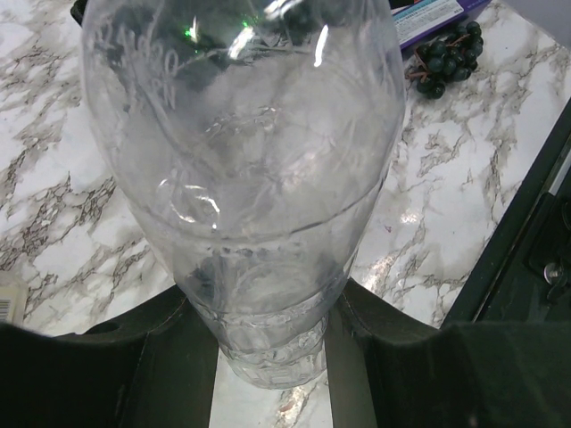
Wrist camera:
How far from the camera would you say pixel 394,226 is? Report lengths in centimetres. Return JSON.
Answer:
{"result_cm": 40.7}
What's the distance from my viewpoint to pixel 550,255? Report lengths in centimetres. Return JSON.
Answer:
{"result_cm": 41.9}
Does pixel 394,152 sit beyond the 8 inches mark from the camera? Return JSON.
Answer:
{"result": true}
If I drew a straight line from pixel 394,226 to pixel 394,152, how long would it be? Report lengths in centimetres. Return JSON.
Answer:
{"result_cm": 9.5}
